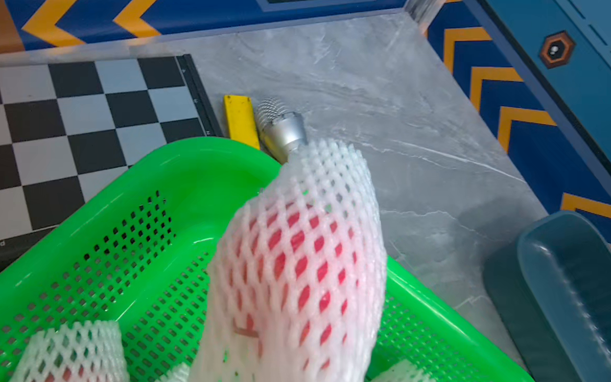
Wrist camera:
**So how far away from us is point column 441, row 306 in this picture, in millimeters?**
259 mm.

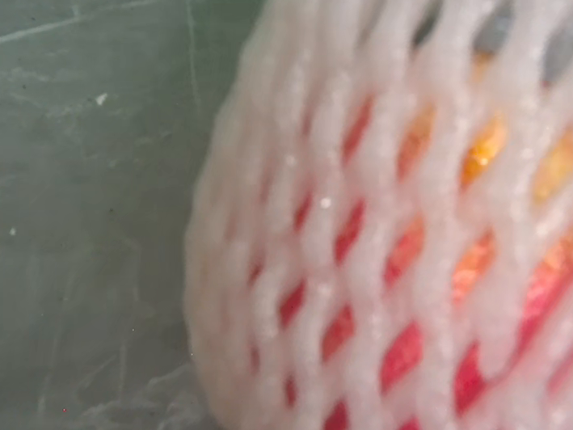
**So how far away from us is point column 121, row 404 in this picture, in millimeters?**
135 mm.

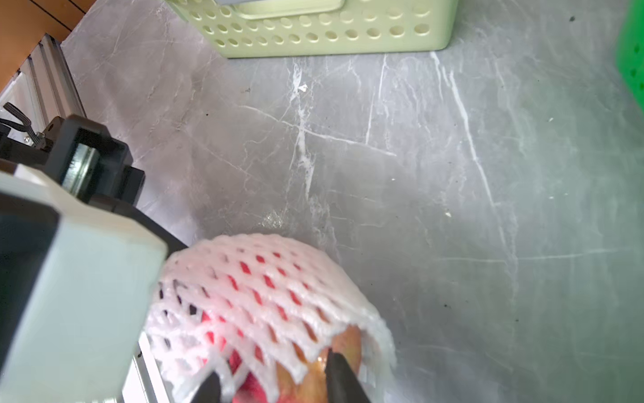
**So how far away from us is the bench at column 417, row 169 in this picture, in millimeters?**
195 mm.

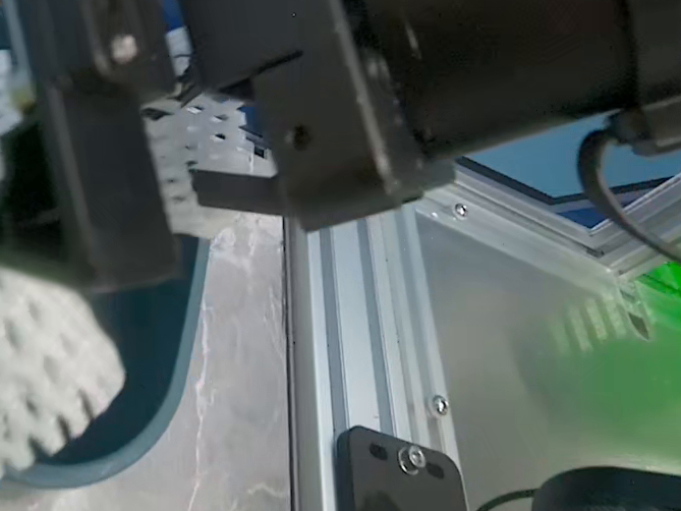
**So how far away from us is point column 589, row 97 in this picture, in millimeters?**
111 mm.

